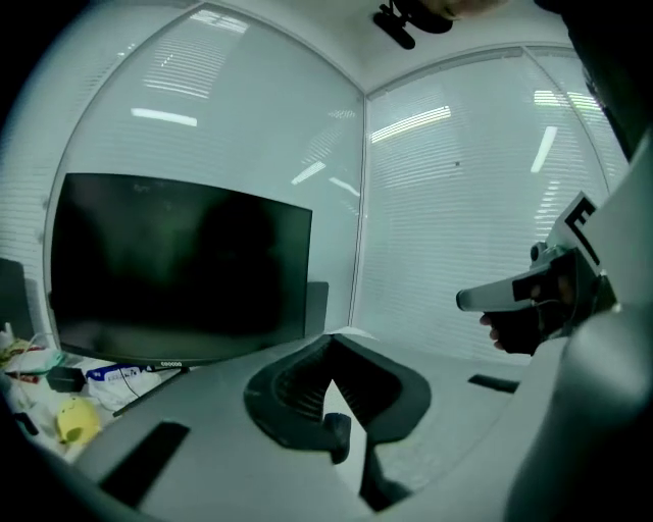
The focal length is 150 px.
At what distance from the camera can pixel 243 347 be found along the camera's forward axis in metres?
0.288

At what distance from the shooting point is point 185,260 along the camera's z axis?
22.4 cm

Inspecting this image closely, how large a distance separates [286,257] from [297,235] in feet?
0.202

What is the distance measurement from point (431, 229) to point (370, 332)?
1.929ft

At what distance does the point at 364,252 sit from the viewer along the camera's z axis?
0.831m

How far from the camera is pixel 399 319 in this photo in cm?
65.7

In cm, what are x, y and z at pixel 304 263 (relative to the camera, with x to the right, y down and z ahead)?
(-6.0, 1.0, 38.2)

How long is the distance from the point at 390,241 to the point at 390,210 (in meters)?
0.159

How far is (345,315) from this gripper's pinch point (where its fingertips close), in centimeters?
74.6

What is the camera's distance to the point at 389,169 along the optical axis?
2.415 feet

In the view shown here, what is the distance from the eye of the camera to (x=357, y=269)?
825 mm

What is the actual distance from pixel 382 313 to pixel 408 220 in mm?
471

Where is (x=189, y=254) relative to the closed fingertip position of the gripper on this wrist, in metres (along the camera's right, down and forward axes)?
(-0.265, -0.063, 0.118)

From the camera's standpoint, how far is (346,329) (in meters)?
0.754

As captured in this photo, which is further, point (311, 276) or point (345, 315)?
point (345, 315)

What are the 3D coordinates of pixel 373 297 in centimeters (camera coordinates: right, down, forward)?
(23.6, 19.7, 77.0)

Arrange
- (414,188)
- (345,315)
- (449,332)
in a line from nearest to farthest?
1. (449,332)
2. (414,188)
3. (345,315)

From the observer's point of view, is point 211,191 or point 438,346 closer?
point 211,191

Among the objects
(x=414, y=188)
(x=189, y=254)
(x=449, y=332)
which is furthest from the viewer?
(x=414, y=188)

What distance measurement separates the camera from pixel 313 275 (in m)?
0.656

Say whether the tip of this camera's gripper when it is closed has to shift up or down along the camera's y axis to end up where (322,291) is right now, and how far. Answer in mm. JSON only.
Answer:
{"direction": "down", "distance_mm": 79}

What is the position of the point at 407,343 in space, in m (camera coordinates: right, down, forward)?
(0.363, 0.385, 0.611)

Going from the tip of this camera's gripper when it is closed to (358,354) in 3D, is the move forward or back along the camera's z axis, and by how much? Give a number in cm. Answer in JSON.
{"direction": "back", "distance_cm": 3.3}

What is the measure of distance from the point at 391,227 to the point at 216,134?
81.0 cm

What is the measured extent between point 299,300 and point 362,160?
34.71 inches

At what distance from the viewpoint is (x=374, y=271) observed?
0.779 m
